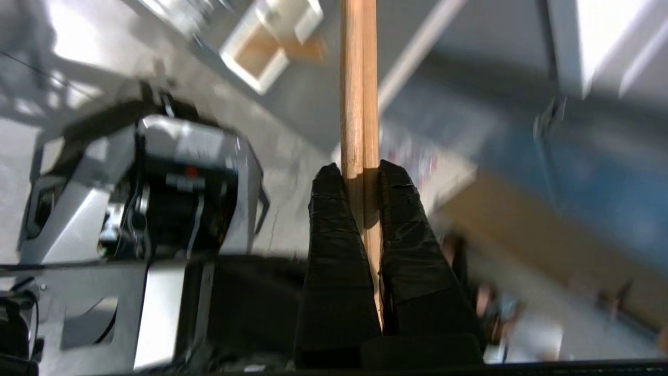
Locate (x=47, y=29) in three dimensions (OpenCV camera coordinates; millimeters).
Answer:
(-613, -346, 723)

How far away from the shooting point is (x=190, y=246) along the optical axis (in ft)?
3.298

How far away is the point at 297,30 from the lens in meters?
0.495

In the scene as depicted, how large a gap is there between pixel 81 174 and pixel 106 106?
0.212 metres

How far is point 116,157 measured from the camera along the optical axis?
0.762 metres

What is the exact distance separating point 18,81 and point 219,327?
0.731m

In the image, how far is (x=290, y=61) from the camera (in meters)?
0.516

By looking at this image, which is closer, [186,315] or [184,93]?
[186,315]

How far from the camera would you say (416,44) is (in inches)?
15.13

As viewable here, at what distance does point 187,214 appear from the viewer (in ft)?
3.130

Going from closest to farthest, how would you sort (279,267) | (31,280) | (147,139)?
(31,280) → (279,267) → (147,139)

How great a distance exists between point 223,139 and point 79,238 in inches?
16.33

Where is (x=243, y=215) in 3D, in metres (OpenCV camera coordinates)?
(-0.270, 0.072, 1.015)

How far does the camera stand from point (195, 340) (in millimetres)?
518

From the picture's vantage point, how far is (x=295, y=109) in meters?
0.484

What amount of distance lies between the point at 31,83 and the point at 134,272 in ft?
2.054

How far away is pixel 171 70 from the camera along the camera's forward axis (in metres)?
0.894

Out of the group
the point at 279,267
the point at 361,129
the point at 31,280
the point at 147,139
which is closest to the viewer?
the point at 361,129

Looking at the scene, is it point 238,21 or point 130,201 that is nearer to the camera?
point 238,21

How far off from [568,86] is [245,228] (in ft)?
2.857

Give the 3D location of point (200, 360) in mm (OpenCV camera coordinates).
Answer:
(-205, 260, 519)

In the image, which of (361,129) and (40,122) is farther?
(40,122)

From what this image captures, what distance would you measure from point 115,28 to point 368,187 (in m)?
0.921
